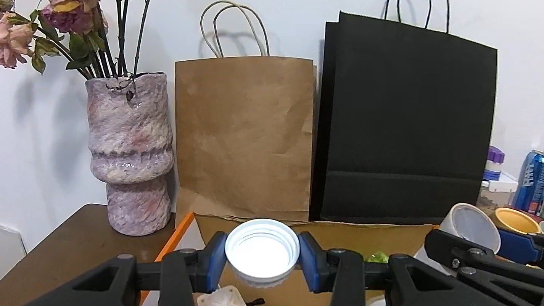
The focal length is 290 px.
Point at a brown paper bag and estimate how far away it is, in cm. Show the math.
Location: (244, 139)
Endpoints: (175, 106), (312, 113)
Size in pixels = √((312 - 175)² + (113 - 106)²) = 137 px
Real size ≈ 20.6 cm
Depth = focal length · real size / size in pixels = 290 · 20.6 / 137 = 43.6 cm
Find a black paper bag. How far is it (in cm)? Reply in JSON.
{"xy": [406, 128], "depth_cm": 33.6}
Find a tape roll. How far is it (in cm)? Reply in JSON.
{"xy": [471, 225], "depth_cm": 15.5}
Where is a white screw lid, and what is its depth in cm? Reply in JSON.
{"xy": [262, 253], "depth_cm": 14.2}
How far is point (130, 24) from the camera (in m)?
0.414
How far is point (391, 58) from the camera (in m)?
0.313
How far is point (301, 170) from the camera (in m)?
0.403
